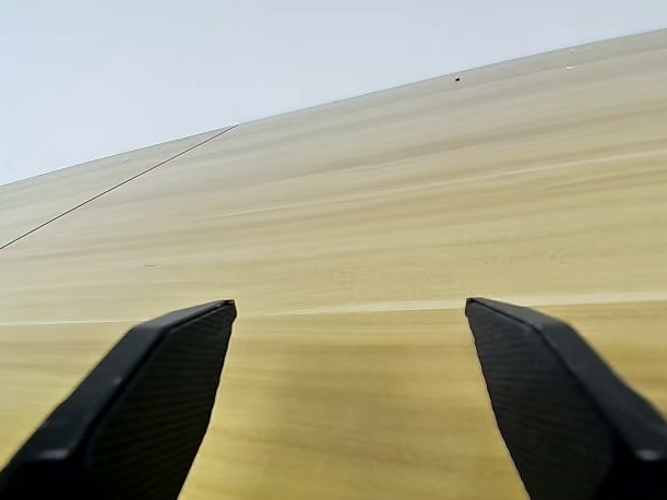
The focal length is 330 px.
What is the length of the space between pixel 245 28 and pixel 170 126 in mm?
217

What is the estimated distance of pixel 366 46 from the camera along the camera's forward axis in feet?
1.61

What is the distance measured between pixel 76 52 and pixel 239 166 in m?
0.39

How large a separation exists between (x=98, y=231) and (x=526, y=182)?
0.38 metres

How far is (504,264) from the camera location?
157mm

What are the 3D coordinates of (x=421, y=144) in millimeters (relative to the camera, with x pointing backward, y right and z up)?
(-318, 84, 99)

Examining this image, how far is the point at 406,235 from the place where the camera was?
20.0 centimetres

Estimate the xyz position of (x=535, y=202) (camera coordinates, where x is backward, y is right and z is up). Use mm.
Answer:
(-192, 117, 27)

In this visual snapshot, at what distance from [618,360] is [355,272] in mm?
115

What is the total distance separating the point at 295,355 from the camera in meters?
0.14

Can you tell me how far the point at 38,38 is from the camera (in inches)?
21.68

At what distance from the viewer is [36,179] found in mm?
690

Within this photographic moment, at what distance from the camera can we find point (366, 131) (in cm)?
41.0

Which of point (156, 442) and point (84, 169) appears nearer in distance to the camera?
point (156, 442)

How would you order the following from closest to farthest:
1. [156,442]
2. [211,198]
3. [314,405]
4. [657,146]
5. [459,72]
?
1. [156,442]
2. [314,405]
3. [657,146]
4. [211,198]
5. [459,72]

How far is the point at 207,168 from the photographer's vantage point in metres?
0.44

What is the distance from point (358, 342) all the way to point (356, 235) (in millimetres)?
89

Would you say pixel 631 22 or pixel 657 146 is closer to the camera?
pixel 657 146

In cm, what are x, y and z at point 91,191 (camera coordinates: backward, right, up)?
(-50.7, -36.0, 8.6)

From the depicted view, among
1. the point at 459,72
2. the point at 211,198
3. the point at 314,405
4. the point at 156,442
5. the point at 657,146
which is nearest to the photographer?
the point at 156,442

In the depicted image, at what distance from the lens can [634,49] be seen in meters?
0.40

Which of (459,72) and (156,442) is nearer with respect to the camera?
(156,442)

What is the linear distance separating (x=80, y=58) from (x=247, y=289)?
2.021 feet
